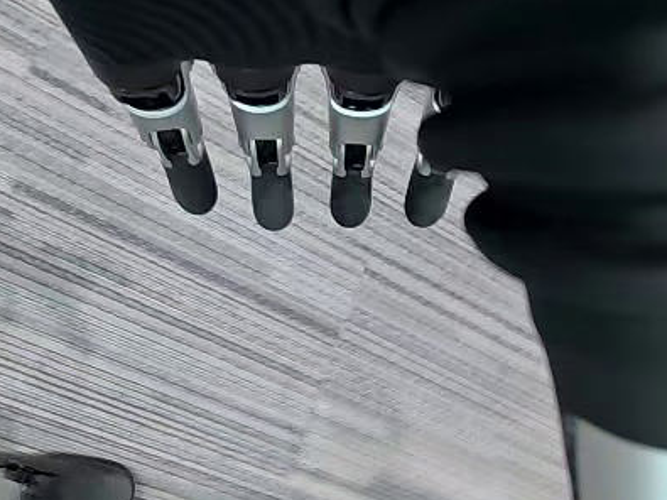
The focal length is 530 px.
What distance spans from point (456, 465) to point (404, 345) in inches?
7.23

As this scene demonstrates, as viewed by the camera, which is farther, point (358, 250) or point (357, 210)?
point (358, 250)

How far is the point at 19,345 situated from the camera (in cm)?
53.1

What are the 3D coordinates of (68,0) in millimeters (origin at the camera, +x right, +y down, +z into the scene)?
(-41, -38, 85)

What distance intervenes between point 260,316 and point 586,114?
585 mm

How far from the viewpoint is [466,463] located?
698 millimetres

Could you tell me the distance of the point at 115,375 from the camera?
1.832 feet

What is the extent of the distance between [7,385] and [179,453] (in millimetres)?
195

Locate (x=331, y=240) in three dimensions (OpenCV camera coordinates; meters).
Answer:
(-0.003, -0.010, 0.656)

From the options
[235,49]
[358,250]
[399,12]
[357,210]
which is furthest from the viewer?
[358,250]

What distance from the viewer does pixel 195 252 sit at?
0.599m

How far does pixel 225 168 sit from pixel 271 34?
0.553 metres

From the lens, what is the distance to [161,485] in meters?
0.564

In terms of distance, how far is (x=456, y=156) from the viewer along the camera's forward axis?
0.216 ft

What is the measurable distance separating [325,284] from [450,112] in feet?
1.923

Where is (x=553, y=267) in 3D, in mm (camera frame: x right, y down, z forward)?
(23, 2, 59)

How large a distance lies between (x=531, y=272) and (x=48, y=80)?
627 millimetres

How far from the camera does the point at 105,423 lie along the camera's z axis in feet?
1.806

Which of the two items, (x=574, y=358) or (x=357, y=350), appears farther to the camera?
(x=357, y=350)

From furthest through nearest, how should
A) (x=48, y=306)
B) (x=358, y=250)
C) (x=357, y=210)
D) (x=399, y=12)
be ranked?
(x=358, y=250), (x=48, y=306), (x=357, y=210), (x=399, y=12)

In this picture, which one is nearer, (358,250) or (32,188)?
(32,188)

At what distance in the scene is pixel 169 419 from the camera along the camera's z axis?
573 millimetres

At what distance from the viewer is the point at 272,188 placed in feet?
0.606
